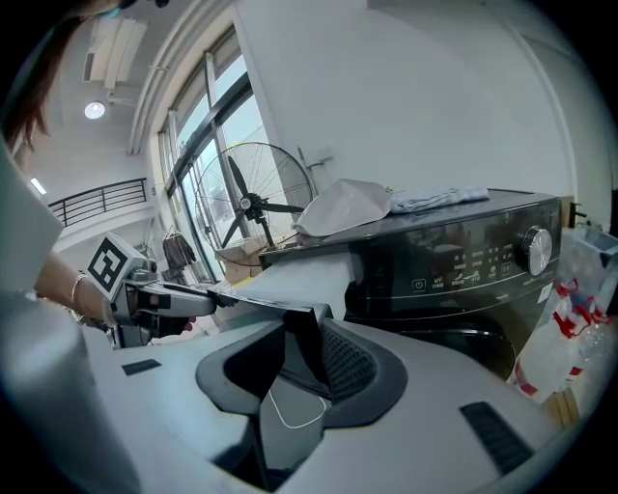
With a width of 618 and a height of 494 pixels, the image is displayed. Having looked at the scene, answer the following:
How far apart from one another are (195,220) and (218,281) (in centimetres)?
125.2

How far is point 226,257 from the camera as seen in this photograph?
1248 millimetres

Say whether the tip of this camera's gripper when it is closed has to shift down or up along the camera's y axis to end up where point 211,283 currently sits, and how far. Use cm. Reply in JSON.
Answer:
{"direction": "down", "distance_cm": 67.2}

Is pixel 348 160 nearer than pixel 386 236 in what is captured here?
No

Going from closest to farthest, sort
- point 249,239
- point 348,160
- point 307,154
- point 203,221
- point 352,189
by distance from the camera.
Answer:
point 352,189 < point 348,160 < point 307,154 < point 249,239 < point 203,221

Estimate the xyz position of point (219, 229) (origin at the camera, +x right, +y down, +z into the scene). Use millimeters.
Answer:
(-1318, -299, 2029)

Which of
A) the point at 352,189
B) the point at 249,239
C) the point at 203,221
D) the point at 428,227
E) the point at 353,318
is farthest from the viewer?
the point at 203,221

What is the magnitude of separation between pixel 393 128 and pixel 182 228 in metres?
3.915

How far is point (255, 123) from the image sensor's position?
48.67 inches

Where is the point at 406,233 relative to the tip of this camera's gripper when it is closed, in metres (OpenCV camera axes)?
(0.129, -0.071, 0.051)

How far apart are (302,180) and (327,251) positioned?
2.334 feet

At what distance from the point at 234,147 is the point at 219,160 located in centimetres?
115.2

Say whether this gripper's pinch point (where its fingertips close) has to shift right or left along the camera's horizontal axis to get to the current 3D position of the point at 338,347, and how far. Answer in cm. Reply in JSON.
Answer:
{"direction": "right", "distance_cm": 2.8}

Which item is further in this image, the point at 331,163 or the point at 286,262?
the point at 331,163

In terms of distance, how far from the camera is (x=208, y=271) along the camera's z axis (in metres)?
2.598

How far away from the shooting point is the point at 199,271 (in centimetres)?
298.5

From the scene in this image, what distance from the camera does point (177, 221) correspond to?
9.073 feet

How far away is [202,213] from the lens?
207.2cm

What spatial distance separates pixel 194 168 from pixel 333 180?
7.934 ft

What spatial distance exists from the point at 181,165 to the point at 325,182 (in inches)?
112.23

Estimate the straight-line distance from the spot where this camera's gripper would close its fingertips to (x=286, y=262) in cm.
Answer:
17.4

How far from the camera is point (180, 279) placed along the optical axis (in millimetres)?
2832

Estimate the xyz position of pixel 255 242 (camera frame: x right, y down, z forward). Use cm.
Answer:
(-45.7, -5.5, 127.3)

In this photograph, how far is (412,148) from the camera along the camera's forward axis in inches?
23.48

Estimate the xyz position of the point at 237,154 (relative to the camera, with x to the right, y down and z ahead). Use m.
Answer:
(-0.441, -0.600, 0.787)

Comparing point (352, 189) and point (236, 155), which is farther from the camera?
point (236, 155)

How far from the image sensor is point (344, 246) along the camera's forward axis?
207mm
